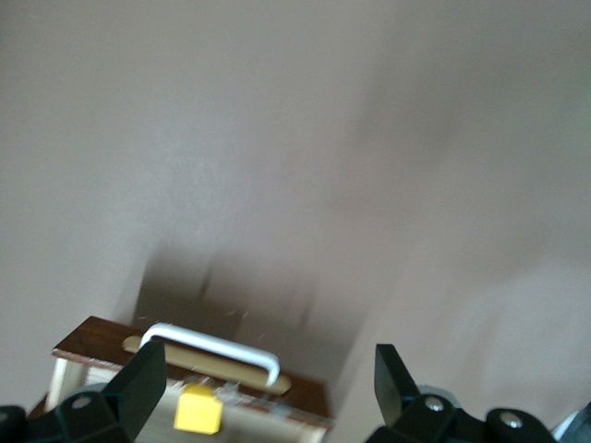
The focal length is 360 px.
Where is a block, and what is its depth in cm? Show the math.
Location: (199, 409)
Edge pixels: (177, 405), (222, 412)
Size in pixels = √((222 − 177)² + (412 − 405)²) = 46 px
Physical size ≈ 5.4 cm
Depth = focal length × physical size / size in pixels = 360 × 5.4 / 46 = 42.3 cm
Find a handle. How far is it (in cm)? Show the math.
Location: (217, 346)
Edge pixels: (145, 332), (279, 373)
Size in pixels = √((279 − 145)² + (373 − 332)²) = 140 px
Physical size ≈ 16.6 cm
Depth = focal length × physical size / size in pixels = 360 × 16.6 / 140 = 42.7 cm
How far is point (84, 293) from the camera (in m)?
0.565
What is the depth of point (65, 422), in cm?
9.8
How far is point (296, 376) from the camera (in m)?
0.469
